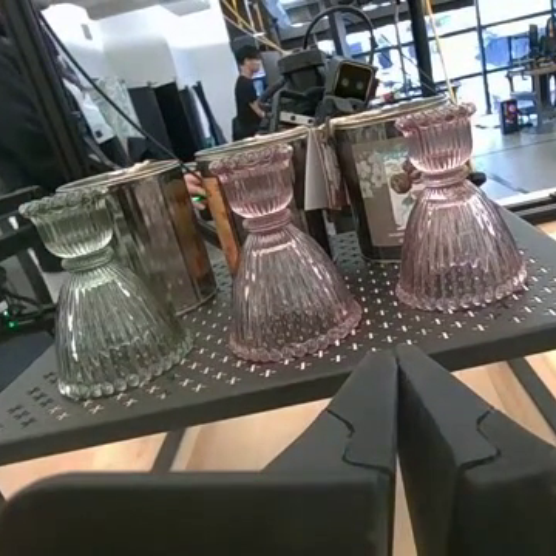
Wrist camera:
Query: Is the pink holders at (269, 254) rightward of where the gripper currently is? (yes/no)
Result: no
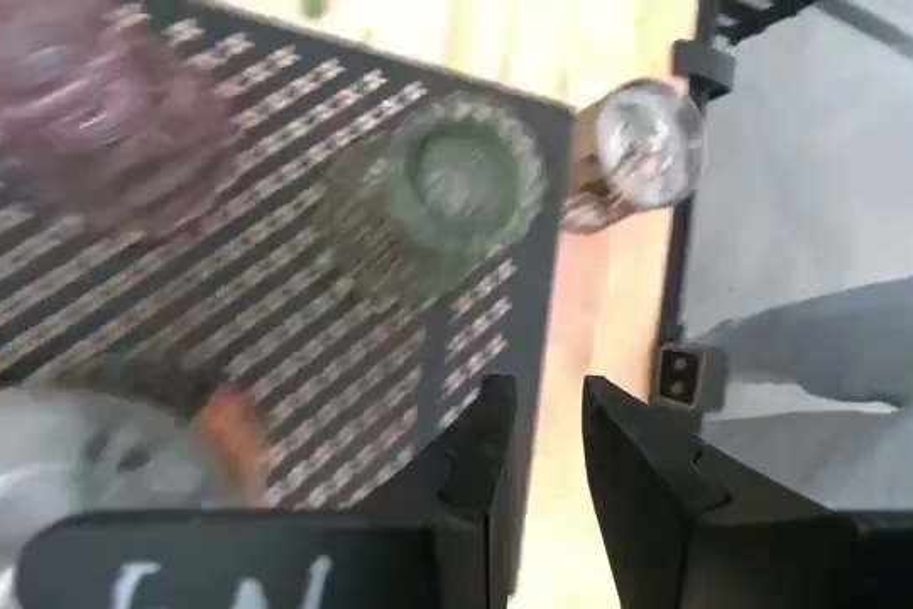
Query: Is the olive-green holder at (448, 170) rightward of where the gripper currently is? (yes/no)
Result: no
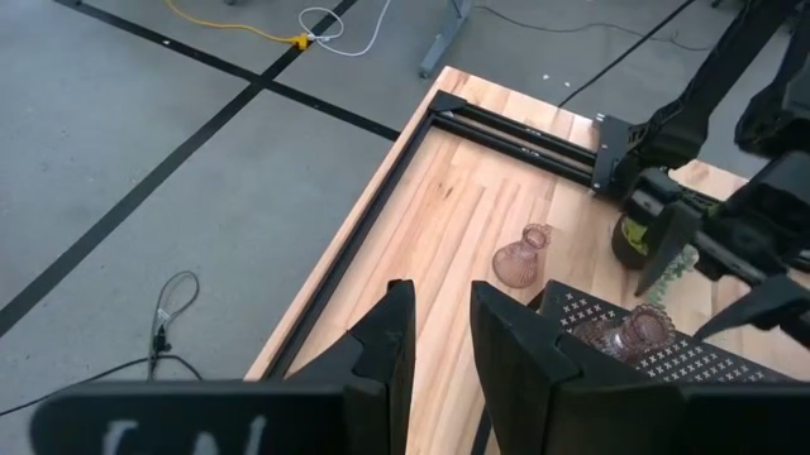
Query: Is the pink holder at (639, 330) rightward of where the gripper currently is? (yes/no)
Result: yes
